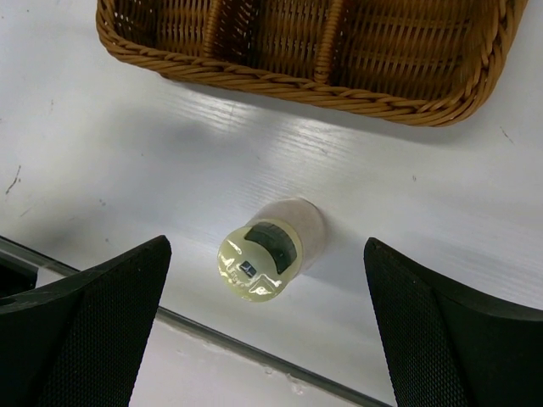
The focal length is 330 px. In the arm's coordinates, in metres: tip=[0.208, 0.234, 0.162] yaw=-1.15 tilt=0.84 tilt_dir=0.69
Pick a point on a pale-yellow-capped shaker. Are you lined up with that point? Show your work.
Pale-yellow-capped shaker: at (259, 261)
Going straight down, the gripper lands at: (320, 212)
Error right in the image ≈ -0.018 m
Error up in the image ≈ -0.019 m
Image right, in the arm's axes = (cos(yaw), sin(yaw)) = (cos(-1.15), sin(-1.15)) = (0.408, -0.913)
Image up, in the arm's axes = (-sin(yaw), cos(yaw)) = (0.913, 0.408)
Move = error right × image right + error up × image up = -0.018 × (0.408, -0.913) + (-0.019) × (0.913, 0.408) = (-0.025, 0.009) m
New position = tip + move = (0.208, 0.234) + (-0.025, 0.009) = (0.183, 0.243) m
Distance to move = √((-0.025)² + 0.009²) = 0.027 m
Lined up (within 0.02 m)? 0.027 ≥ 0.02, so no
